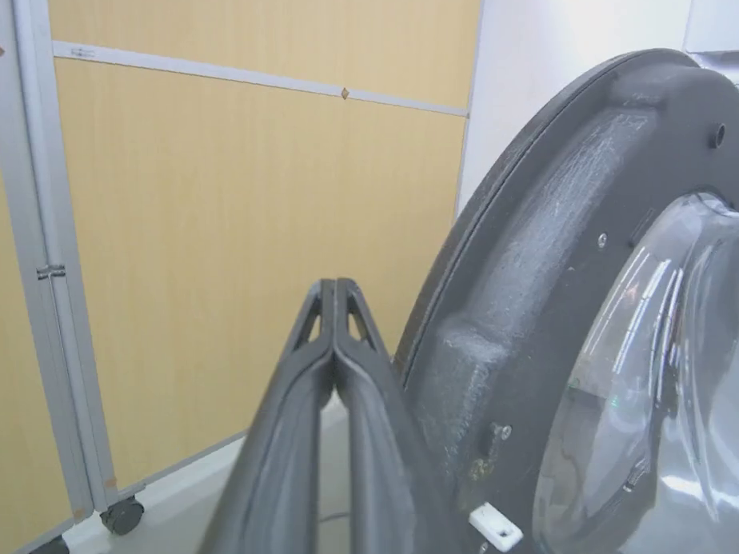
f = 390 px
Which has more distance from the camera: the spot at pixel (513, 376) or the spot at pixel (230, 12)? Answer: The spot at pixel (230, 12).
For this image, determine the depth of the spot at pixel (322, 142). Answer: 79.6 cm.
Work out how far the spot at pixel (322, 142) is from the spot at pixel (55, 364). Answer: 60.7 cm.
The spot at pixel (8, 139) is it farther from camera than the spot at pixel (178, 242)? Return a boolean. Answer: False
